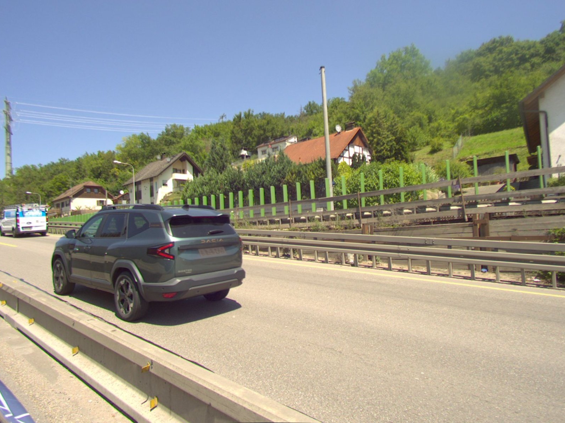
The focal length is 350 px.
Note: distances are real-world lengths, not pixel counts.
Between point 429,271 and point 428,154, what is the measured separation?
42.0 m

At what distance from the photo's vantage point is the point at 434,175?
23.4 m

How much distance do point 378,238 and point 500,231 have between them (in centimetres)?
290

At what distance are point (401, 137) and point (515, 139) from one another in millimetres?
19183

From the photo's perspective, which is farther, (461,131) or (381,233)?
(461,131)

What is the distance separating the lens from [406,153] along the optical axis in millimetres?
30563

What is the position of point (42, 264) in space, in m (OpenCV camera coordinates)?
(-7.87, 1.68, 11.33)

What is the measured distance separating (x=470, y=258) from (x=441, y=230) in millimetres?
1493

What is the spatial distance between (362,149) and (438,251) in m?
32.5

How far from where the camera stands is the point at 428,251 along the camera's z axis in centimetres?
877

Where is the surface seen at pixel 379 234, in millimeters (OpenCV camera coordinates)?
(2890, 680, 10624)

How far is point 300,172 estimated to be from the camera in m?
22.5

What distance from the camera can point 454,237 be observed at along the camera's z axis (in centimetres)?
931

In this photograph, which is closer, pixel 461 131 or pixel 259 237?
pixel 259 237

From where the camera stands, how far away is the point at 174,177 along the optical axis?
64907 mm

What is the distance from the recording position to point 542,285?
758 cm

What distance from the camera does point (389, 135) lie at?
31.3 m

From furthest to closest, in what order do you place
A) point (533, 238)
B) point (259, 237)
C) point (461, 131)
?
point (461, 131) > point (533, 238) > point (259, 237)

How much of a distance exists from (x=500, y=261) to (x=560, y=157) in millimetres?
14015

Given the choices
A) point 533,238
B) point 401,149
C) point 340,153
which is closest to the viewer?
point 533,238

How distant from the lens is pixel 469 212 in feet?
30.5

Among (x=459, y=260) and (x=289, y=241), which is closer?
(x=289, y=241)

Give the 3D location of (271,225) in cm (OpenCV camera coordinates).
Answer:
(-12, 16, 399)
